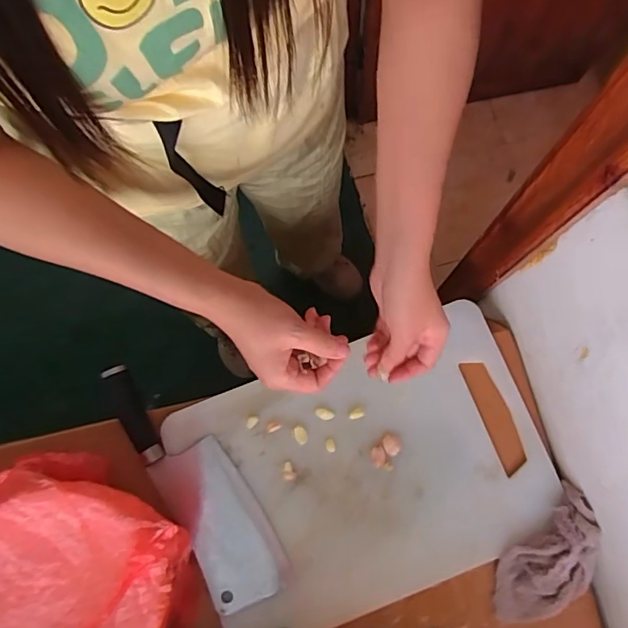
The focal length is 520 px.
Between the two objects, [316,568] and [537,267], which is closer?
[537,267]

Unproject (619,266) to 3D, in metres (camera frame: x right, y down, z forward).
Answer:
(0.222, -0.034, 0.366)

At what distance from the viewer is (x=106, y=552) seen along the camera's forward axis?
0.480 metres

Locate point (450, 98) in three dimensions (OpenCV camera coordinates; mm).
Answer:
(108, -170, 402)

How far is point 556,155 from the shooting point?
0.380 meters

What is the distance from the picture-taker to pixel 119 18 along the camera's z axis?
0.837 ft

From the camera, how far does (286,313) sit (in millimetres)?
412

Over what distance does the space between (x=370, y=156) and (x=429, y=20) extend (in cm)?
118.4

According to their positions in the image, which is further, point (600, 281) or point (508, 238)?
point (508, 238)

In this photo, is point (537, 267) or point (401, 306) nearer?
point (401, 306)

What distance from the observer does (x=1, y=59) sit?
0.775ft

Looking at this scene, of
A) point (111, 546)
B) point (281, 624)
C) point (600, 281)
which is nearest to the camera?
point (600, 281)

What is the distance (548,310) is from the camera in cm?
48.7

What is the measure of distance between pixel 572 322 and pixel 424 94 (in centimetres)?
23.4

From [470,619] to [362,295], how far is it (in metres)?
0.971

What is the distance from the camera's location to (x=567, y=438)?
0.524 m

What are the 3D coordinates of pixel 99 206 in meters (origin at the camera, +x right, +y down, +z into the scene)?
(-0.173, -0.087, 0.422)

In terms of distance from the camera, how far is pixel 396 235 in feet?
1.422

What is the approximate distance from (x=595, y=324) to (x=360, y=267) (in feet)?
3.535

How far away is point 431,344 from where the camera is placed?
0.483 metres

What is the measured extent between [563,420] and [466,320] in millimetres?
143

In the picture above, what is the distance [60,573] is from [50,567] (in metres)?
0.010

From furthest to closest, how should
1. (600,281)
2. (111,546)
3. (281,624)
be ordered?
(281,624) → (111,546) → (600,281)
